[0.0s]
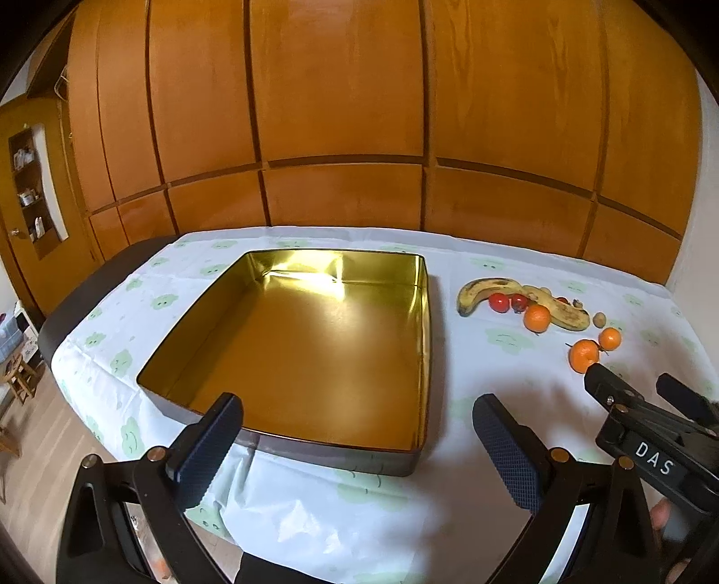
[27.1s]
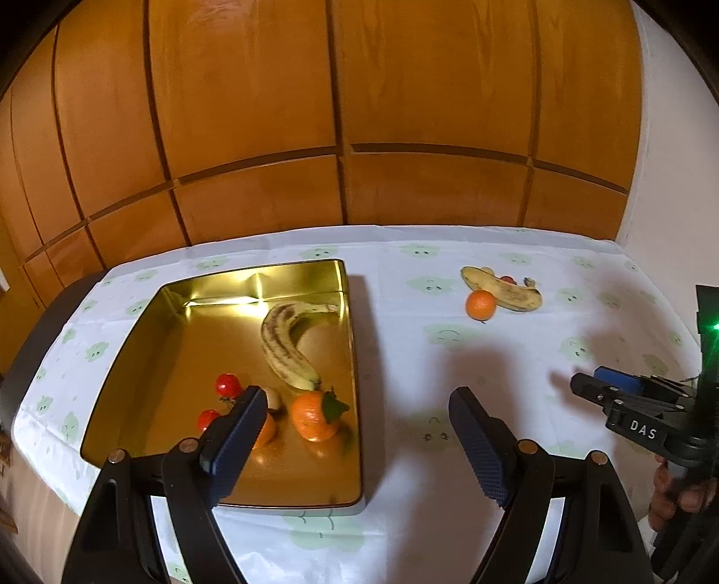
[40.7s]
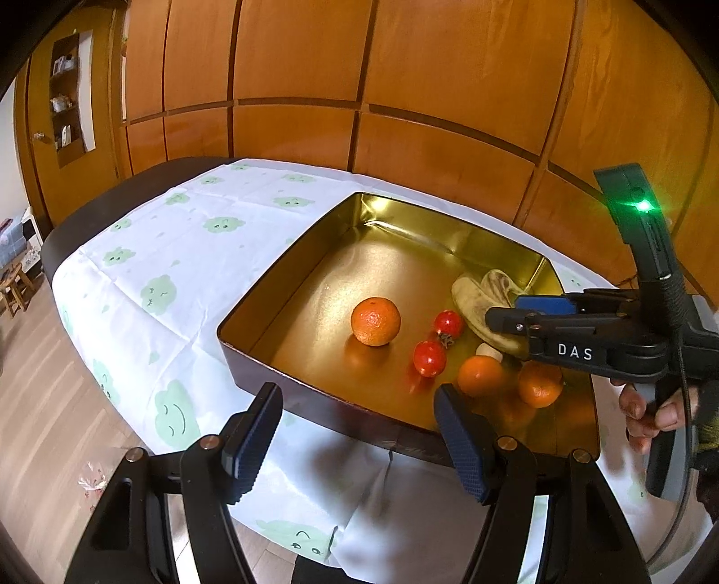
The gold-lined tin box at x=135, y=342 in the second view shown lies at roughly 0.266 m from the camera.
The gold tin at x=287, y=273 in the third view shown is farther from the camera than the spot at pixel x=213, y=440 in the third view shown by 0.164 m.
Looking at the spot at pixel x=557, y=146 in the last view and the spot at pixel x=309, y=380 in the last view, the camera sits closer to the spot at pixel x=309, y=380 in the last view.
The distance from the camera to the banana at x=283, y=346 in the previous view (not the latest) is 0.264 m.
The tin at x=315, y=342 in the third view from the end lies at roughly 0.324 m from the camera.
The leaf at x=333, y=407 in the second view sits 0.205 m from the camera.
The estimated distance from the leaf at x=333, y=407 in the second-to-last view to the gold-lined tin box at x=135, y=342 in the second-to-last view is 0.273 m.
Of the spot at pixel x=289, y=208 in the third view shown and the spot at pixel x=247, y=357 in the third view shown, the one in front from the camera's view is the spot at pixel x=247, y=357 in the third view shown.
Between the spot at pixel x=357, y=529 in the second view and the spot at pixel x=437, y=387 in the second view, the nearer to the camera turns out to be the spot at pixel x=357, y=529 in the second view.
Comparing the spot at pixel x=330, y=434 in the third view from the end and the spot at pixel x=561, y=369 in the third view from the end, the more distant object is the spot at pixel x=561, y=369 in the third view from the end.
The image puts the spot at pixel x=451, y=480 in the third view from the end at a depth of 0.189 m.
